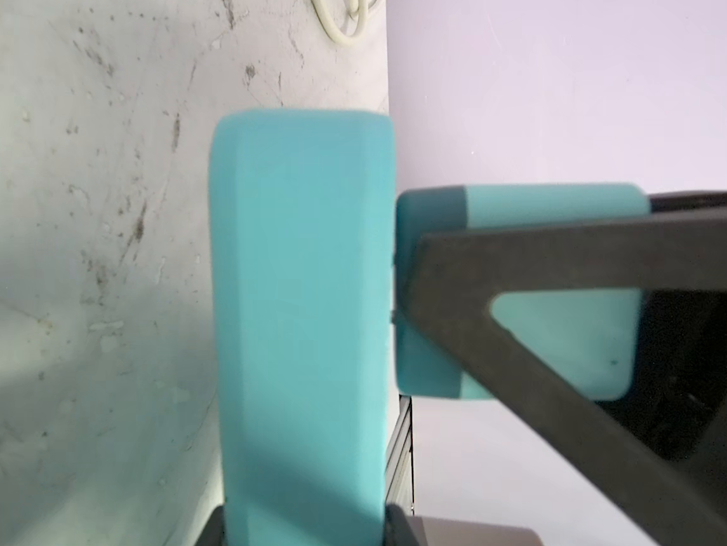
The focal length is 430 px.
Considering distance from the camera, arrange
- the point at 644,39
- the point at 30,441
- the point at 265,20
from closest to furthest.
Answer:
the point at 30,441 → the point at 265,20 → the point at 644,39

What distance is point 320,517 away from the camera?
2.91 inches

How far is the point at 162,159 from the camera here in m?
0.130

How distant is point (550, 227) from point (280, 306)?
1.87 inches

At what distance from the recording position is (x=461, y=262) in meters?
0.079

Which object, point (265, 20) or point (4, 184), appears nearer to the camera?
point (4, 184)

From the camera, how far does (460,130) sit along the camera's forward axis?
1.824 feet

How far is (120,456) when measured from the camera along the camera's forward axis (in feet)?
0.361

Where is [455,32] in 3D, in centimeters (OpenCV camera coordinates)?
(10.6, -26.8, 54.0)

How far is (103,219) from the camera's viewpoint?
0.352 feet

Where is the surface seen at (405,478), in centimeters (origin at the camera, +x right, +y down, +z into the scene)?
(5.1, 25.1, 56.3)

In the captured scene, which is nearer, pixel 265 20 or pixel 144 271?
pixel 144 271

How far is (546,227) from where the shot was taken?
0.077 meters

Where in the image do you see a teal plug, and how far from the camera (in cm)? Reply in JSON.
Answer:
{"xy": [527, 213], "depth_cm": 8.4}

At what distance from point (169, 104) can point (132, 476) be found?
0.354 ft

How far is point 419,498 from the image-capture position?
2.139 ft

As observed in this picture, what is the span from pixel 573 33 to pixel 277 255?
575 millimetres

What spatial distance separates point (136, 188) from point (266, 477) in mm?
89
